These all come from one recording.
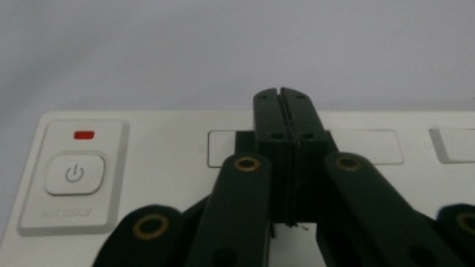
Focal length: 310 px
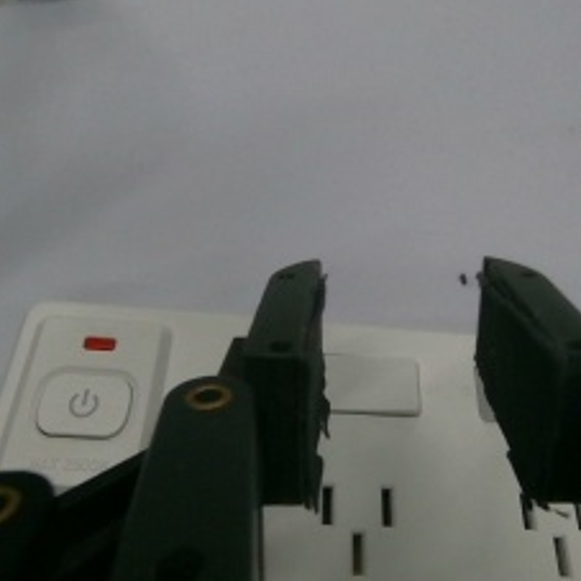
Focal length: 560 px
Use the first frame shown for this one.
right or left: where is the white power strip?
left

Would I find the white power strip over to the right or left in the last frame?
right

